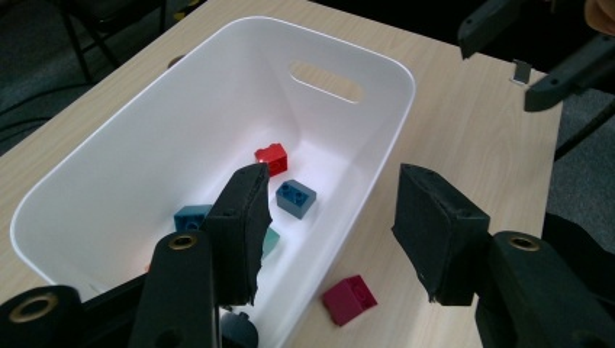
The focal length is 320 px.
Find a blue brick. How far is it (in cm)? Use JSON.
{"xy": [295, 196], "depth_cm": 31.3}
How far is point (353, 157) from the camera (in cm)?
36.3
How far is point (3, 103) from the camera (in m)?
1.297
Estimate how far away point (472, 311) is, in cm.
29.3
